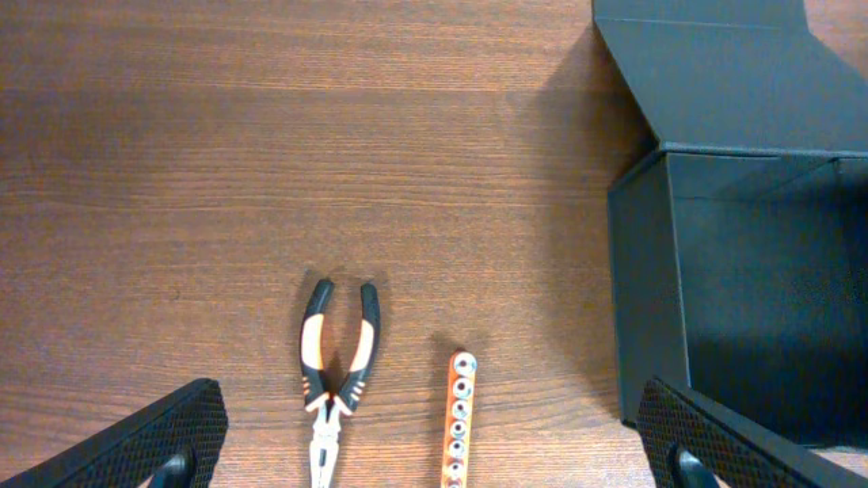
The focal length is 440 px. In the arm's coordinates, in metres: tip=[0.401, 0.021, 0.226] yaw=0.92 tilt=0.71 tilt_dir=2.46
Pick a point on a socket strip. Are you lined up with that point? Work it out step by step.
Socket strip: pixel (463, 361)
Where the gripper would land if lowered vertically: (423, 369)
Gap right in the picture ≈ 0.028 m
Gap up in the picture ≈ 0.006 m
Picture right, in the arm's axes = (cos(yaw), sin(yaw)) = (cos(0.92), sin(0.92)) = (0.606, 0.796)
Picture up, in the arm's axes = (-sin(yaw), cos(yaw)) = (-0.796, 0.606)
Move = gap right * picture right + gap up * picture up = 0.028 * (0.606, 0.796) + 0.006 * (-0.796, 0.606) = (0.012, 0.026) m
Target = tip + move = (0.401, 0.021) + (0.012, 0.026) = (0.413, 0.047) m
Distance to move = sqrt(0.012^2 + 0.026^2) = 0.029 m
Lined up (within 0.02 m)? 0.029 >= 0.02, so no
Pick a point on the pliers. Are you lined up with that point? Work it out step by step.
Pliers: pixel (339, 404)
Where the gripper would land if lowered vertically: (423, 369)
Gap right in the picture ≈ -0.057 m
Gap up in the picture ≈ -0.023 m
Picture right, in the arm's axes = (cos(yaw), sin(yaw)) = (cos(0.92), sin(0.92)) = (0.606, 0.796)
Picture up, in the arm's axes = (-sin(yaw), cos(yaw)) = (-0.796, 0.606)
Move = gap right * picture right + gap up * picture up = -0.057 * (0.606, 0.796) + (-0.023) * (-0.796, 0.606) = (-0.016, -0.059) m
Target = tip + move = (0.401, 0.021) + (-0.016, -0.059) = (0.385, -0.038) m
Distance to move = sqrt((-0.016)^2 + (-0.059)^2) = 0.061 m
Lined up (within 0.02 m)? 0.061 >= 0.02, so no
